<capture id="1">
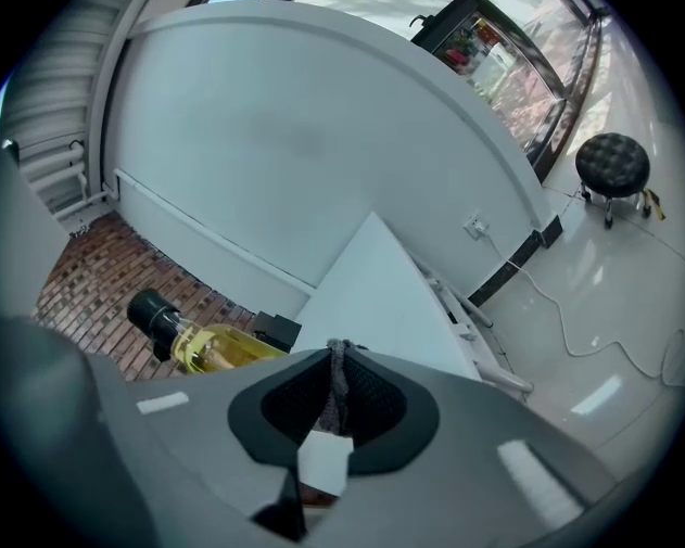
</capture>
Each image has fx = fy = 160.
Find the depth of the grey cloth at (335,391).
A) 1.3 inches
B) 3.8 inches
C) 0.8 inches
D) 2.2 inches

B)

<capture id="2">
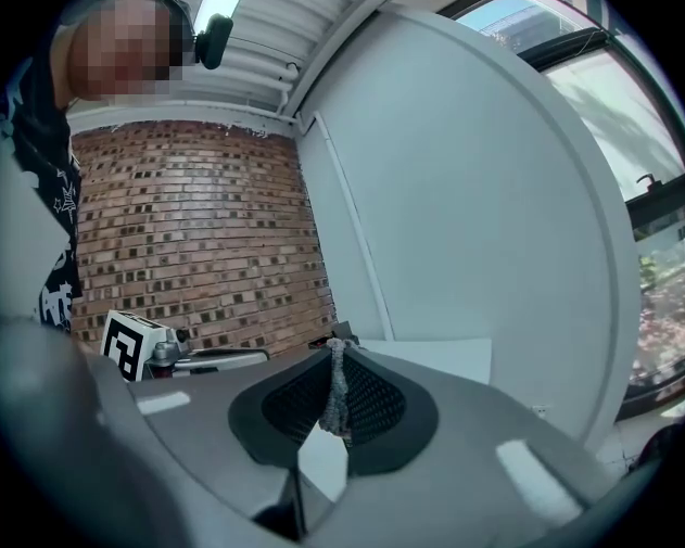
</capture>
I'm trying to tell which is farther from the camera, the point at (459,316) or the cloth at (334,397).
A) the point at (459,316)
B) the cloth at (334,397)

A)

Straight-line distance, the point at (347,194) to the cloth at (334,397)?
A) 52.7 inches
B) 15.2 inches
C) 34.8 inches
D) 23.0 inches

C)

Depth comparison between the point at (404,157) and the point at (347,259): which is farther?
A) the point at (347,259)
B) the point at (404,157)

A)

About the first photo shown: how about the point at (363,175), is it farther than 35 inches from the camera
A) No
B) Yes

A)

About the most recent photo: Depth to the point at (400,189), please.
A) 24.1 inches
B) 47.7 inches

A)

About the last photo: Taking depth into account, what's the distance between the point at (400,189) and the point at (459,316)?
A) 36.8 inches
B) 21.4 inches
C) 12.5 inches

B)

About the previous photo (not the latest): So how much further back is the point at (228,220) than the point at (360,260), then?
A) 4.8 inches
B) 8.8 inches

B)

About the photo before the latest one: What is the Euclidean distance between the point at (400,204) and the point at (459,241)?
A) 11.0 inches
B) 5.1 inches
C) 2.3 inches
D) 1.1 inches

A)

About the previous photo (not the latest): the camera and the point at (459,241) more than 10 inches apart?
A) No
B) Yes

B)

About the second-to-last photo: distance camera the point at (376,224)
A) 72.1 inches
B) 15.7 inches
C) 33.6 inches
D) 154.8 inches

B)

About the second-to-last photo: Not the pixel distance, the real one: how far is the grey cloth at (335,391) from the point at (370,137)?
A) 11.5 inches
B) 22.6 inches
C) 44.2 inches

B)

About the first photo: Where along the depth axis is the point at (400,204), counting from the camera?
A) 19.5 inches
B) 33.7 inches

A)

